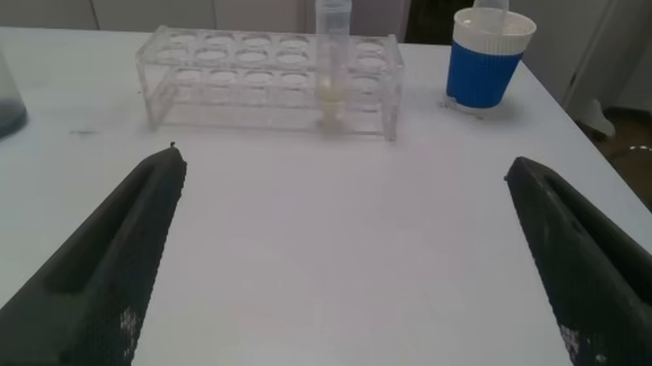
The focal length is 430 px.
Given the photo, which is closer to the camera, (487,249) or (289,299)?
(289,299)

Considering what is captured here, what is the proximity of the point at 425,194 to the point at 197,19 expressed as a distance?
124.4 centimetres

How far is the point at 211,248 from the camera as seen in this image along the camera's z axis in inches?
11.80

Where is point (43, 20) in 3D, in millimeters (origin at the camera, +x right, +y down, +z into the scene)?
(-885, -510, 1293)

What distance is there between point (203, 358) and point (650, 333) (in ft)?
0.727

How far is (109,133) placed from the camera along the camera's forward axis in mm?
403

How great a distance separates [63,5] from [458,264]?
149.3 centimetres

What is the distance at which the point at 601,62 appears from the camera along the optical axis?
158.9cm

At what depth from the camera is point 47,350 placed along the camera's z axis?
0.064 meters

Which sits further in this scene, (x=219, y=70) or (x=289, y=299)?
(x=219, y=70)

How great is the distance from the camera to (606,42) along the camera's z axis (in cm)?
150.8

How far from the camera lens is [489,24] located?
1.351 feet

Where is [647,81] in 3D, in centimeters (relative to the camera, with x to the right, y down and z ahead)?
(134.4, -42.3, 181.8)

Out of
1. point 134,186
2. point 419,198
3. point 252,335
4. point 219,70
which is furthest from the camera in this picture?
point 219,70

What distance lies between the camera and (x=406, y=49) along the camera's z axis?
1.919 feet

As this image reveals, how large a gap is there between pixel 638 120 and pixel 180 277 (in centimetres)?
218.3

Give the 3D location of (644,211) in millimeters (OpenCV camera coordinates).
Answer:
(260, 24, 354)

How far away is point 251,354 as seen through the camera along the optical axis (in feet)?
0.793

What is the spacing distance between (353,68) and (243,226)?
0.174 metres

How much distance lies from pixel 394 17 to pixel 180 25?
0.689 m

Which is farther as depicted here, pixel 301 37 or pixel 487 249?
pixel 301 37

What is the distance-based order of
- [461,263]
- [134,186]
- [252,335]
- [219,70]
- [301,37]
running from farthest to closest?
[301,37] → [219,70] → [461,263] → [252,335] → [134,186]

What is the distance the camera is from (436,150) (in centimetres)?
40.8
